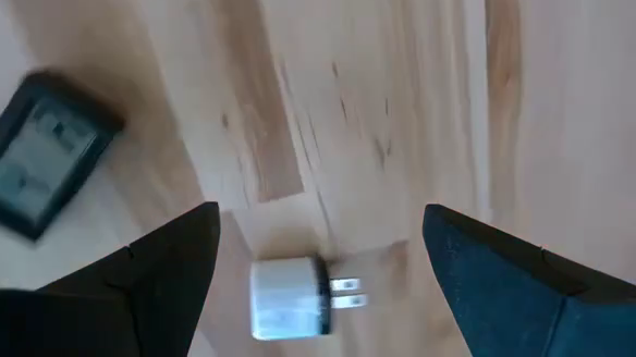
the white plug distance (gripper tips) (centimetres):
5.5
